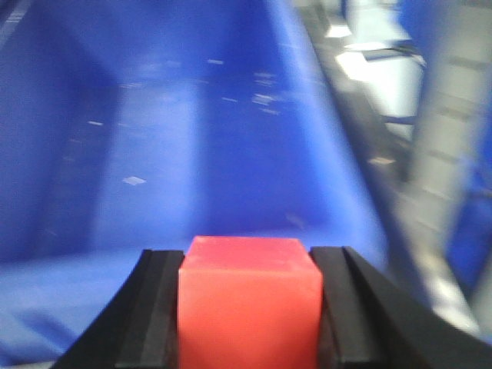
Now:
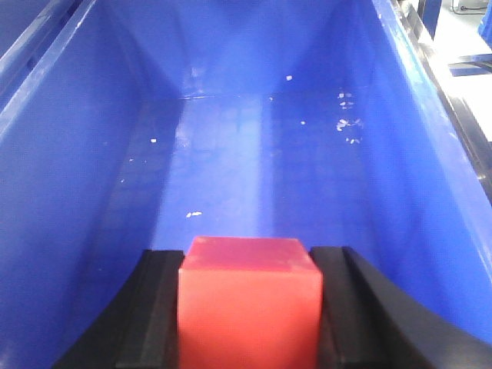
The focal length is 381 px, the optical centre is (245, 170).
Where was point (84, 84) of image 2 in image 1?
[23, 74]
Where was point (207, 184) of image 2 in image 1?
[147, 158]
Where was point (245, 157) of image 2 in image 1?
[180, 133]
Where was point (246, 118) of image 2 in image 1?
[179, 99]
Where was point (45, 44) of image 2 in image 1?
out of view
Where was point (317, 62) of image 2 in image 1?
[238, 46]
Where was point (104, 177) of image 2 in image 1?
[49, 159]
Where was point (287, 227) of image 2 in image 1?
[217, 186]
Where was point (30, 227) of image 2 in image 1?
out of view
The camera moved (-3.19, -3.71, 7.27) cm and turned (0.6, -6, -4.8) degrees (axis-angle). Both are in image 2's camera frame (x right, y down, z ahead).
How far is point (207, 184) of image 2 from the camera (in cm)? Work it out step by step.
In image 1: (147, 158)
Lens distortion: small
With the camera's turn undone = (147, 158) rotated by (-0.6, 6, 4.8) degrees = (190, 156)
Parallax in y = 156 - 184 = -28 px
Pixels from centre = 156 - 170 = -14 px
Depth = (focal length × move down - pixels from centre × move ahead) / parallax = (381 × (-3.71) - (-14) × 7.27) / (-28) = (-1413.51 - (-101.78)) / (-28) = -1311.73 / (-28) = 46.8 cm
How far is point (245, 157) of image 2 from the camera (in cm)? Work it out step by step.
In image 1: (180, 133)
Lens distortion: small
With the camera's turn undone = (180, 133) rotated by (-0.6, 6, 4.8) degrees = (224, 134)
Parallax in y = 134 - 157 = -23 px
Pixels from centre = 134 - 170 = -36 px
Depth = (focal length × move down - pixels from centre × move ahead) / parallax = (381 × (-3.71) - (-36) × 7.27) / (-23) = (-1413.51 - (-261.72)) / (-23) = -1151.79 / (-23) = 50.1 cm
